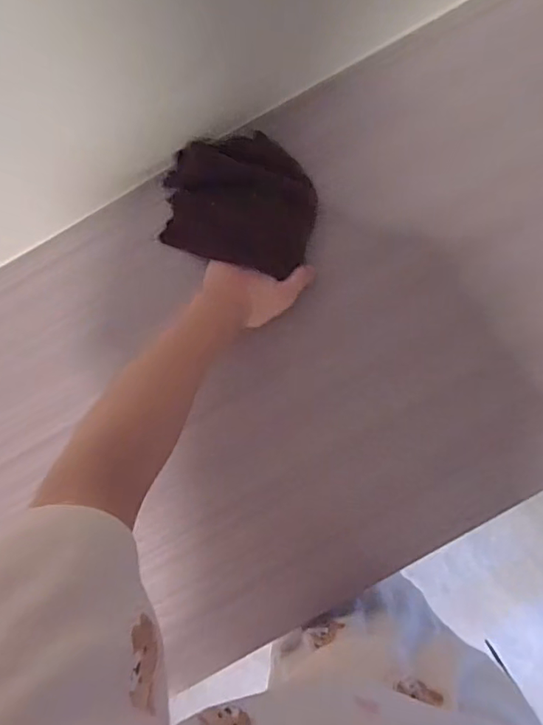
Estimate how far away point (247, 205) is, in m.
0.486
